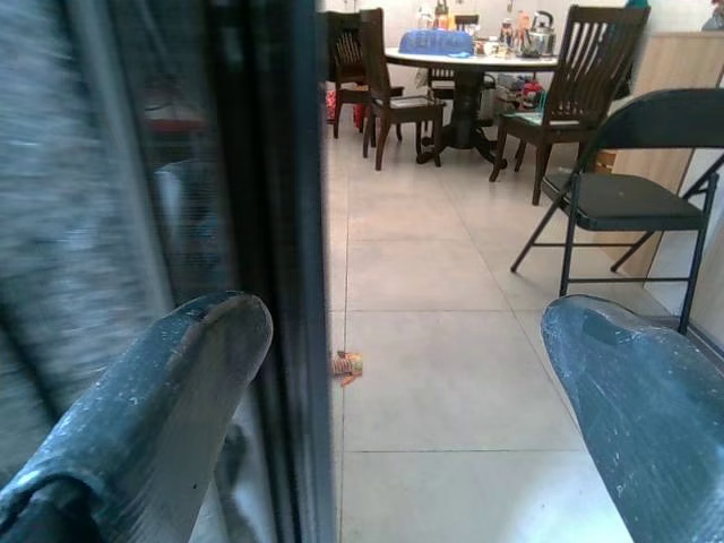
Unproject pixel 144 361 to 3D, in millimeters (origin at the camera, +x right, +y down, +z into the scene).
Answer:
(-31, 13, 65)

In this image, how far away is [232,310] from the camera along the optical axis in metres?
0.084

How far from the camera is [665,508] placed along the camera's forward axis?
0.063 meters

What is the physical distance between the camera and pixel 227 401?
8.1 centimetres

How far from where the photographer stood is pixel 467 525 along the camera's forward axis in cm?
87.3

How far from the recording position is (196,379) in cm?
6.7

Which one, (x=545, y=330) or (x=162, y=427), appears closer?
(x=162, y=427)

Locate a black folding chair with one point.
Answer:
[615, 198]

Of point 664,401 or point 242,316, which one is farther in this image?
point 242,316

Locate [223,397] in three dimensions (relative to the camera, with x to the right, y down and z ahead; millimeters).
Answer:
(-24, 22, 78)

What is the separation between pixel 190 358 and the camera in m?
0.067

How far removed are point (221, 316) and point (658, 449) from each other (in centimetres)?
7.0

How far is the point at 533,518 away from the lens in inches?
34.66

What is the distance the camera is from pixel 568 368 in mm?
89

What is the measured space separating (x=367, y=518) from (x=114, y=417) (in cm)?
95.3

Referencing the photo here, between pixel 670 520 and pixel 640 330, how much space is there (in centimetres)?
2.7
